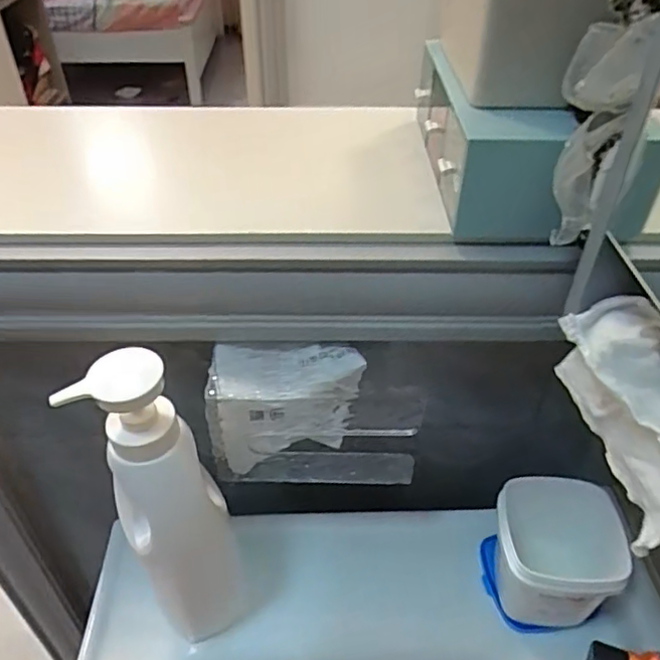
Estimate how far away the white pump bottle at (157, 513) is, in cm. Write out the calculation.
Edges: (94, 362), (236, 619)
Physical size ≈ 21.6 cm
Apparent size = sqrt((236 - 94)^2 + (619 - 362)^2) = 294 px
Focal length ≈ 600 px
Depth = focal length * physical size / apparent size = 600 * 21.6 / 294 = 44.1 cm
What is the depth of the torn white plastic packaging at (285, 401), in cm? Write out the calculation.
Edges: (205, 393), (358, 393)
Physical size ≈ 12.7 cm
Apparent size = 358 - 205 = 153 px
Depth = focal length * physical size / apparent size = 600 * 12.7 / 153 = 49.8 cm
